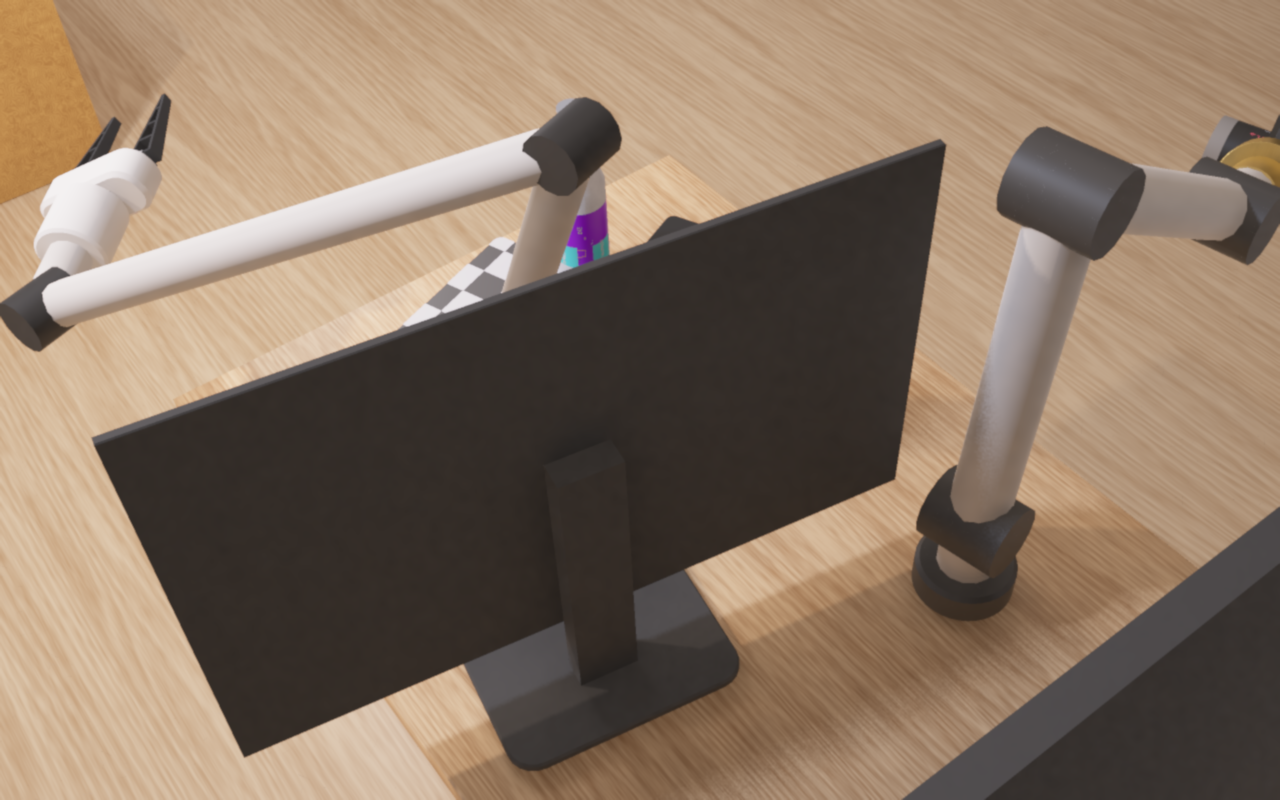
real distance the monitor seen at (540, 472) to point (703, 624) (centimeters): 29.1
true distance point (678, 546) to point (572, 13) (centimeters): 227.3
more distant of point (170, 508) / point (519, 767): point (519, 767)
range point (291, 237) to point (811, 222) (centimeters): 47.1
